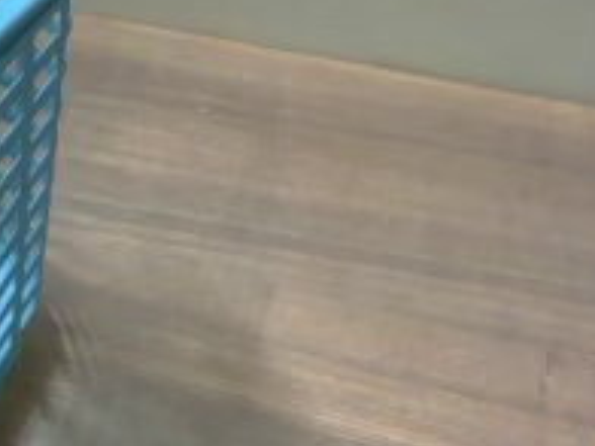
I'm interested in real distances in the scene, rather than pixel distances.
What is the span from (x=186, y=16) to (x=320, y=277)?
0.312 metres

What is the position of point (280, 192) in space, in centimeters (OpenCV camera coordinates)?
(-1.4, -2.2, 72.7)

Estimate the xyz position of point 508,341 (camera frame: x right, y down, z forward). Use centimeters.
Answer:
(12.4, 7.1, 64.9)

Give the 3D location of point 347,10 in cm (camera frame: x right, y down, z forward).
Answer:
(4.0, -17.8, 83.5)

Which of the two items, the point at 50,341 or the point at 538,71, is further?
the point at 538,71

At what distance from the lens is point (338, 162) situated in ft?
2.504

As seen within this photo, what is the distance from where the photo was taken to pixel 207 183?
726mm

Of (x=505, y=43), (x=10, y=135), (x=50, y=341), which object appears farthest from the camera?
(x=505, y=43)

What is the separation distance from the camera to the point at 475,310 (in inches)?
26.11

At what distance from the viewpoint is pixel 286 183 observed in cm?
73.7

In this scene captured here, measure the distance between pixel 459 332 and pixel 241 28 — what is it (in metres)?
0.350

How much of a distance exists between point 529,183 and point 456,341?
178mm

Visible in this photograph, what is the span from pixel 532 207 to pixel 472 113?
115mm

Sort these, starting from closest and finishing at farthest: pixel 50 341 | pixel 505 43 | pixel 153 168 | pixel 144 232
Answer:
pixel 50 341 < pixel 144 232 < pixel 153 168 < pixel 505 43

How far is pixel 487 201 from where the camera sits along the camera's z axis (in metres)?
0.746

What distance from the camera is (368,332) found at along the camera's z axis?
2.090 feet

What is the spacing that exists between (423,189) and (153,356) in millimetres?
254

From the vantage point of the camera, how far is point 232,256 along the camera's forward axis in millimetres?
672

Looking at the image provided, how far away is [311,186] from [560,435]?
0.240 metres

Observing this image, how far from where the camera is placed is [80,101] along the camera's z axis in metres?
0.783

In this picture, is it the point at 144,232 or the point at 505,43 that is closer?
the point at 144,232

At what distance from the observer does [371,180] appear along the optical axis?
752 mm
